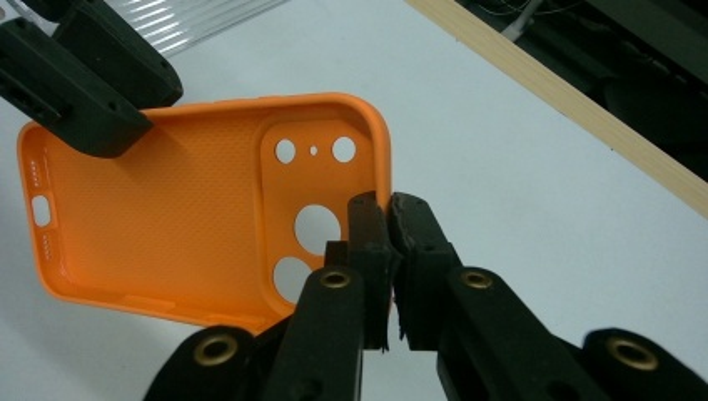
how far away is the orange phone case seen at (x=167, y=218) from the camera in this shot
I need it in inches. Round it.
Roughly 5 in.
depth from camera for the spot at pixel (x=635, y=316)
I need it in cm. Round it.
Roughly 29 cm.
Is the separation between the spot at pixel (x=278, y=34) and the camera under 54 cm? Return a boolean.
True
